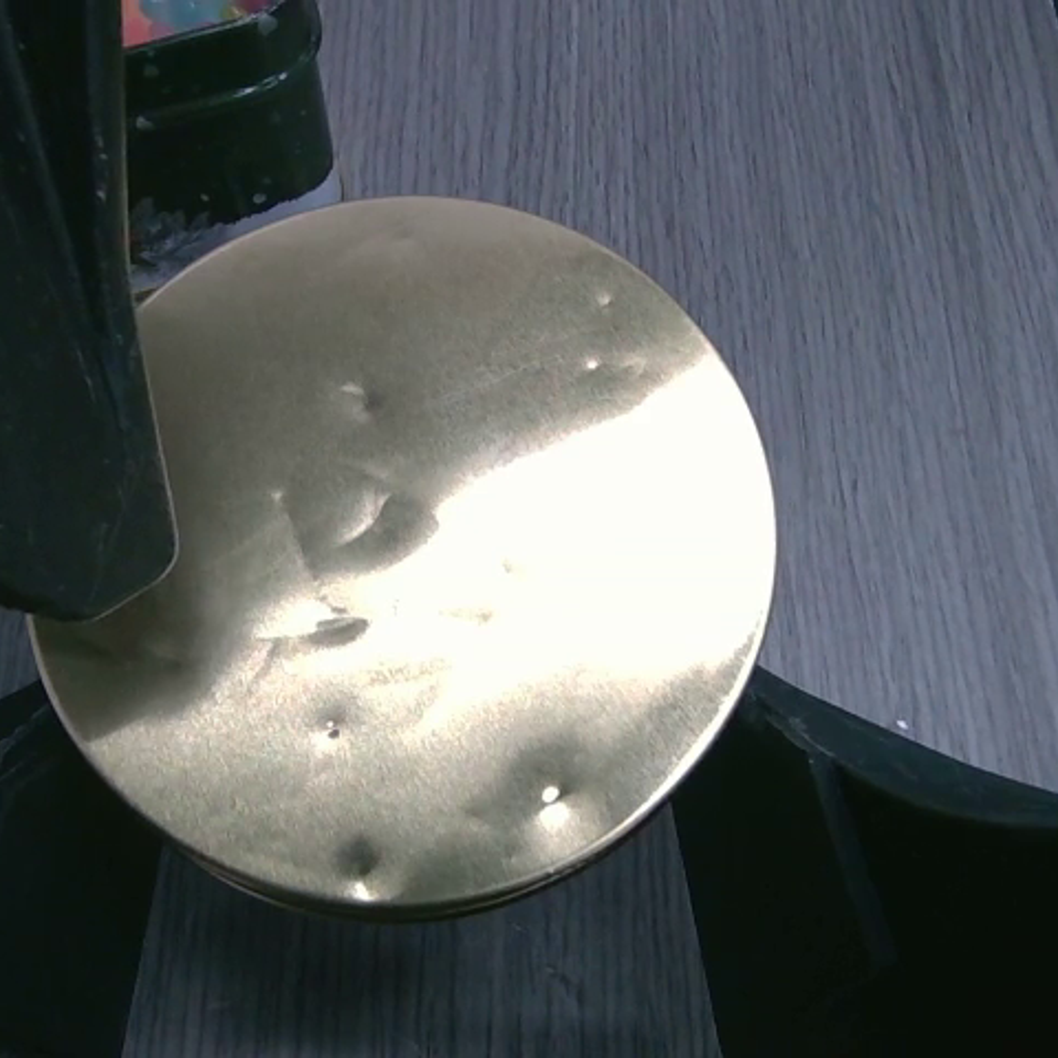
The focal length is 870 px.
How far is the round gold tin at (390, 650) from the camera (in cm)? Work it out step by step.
Real size ≈ 8.0 cm
Opposite edges: (302, 904), (540, 219)
Size in pixels = √((540 - 302)² + (904 - 219)²) = 725 px
Distance = focal length · real size / size in pixels = 870 · 8.0 / 725 = 9.6 cm
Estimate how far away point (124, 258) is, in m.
0.069
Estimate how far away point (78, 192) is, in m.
0.064
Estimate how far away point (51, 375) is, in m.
0.066
